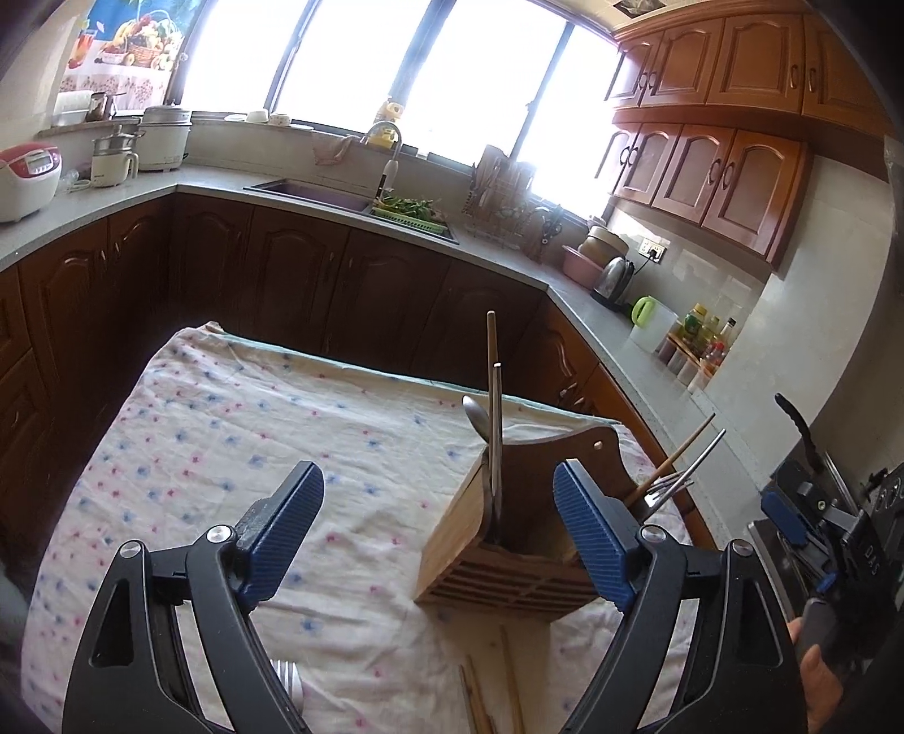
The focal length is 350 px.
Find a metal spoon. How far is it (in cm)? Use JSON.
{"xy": [479, 421], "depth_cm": 21.5}
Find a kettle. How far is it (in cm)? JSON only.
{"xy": [613, 280], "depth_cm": 125.9}
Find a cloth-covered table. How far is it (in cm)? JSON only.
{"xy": [225, 428], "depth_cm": 31.3}
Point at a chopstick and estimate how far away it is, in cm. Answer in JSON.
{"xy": [669, 461], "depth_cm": 22.8}
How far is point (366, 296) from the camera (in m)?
1.189
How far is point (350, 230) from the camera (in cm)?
104.8
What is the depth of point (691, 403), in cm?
76.9
